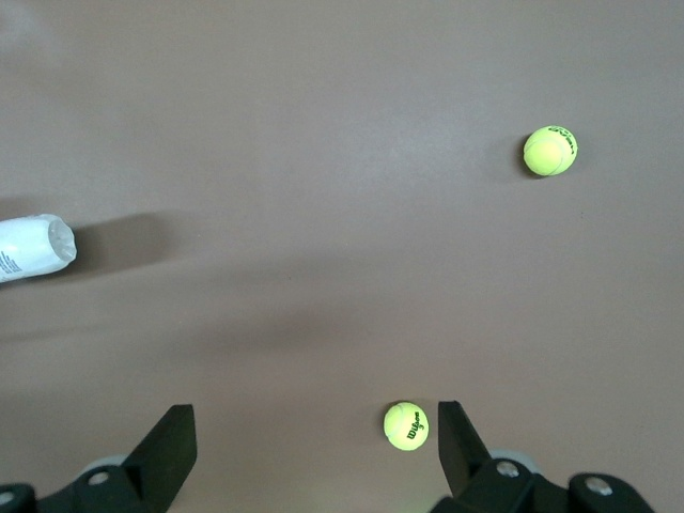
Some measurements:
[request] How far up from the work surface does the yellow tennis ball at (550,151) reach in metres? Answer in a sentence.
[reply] The yellow tennis ball at (550,151) rises 0.062 metres from the work surface.
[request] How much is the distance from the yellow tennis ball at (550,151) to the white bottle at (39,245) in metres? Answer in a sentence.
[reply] Measured in 3D, the distance from the yellow tennis ball at (550,151) to the white bottle at (39,245) is 0.686 metres.
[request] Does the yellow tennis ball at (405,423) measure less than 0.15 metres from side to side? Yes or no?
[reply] yes
